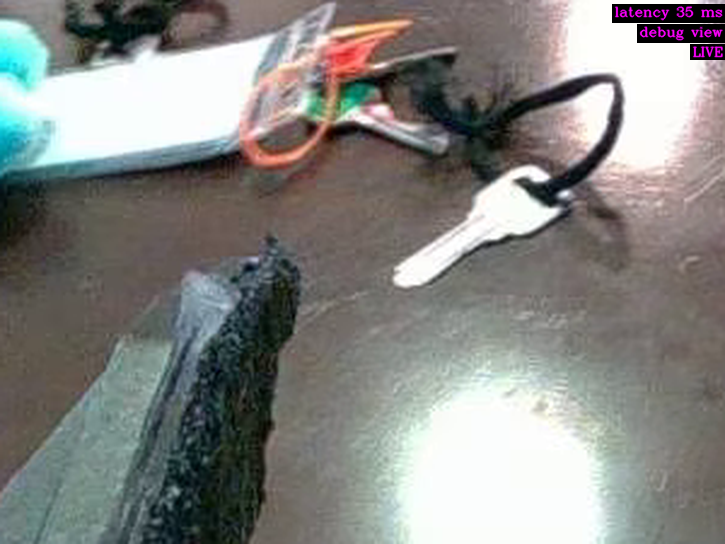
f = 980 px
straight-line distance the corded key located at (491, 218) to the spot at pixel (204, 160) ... 9 cm.
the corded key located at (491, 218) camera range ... 25 cm.
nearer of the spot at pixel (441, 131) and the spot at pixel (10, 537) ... The spot at pixel (10, 537).
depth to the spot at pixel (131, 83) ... 33 cm.
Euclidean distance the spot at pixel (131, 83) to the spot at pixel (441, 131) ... 11 cm.
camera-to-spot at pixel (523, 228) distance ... 24 cm.
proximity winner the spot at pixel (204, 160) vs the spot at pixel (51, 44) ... The spot at pixel (204, 160).
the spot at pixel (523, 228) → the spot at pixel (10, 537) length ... 18 cm.
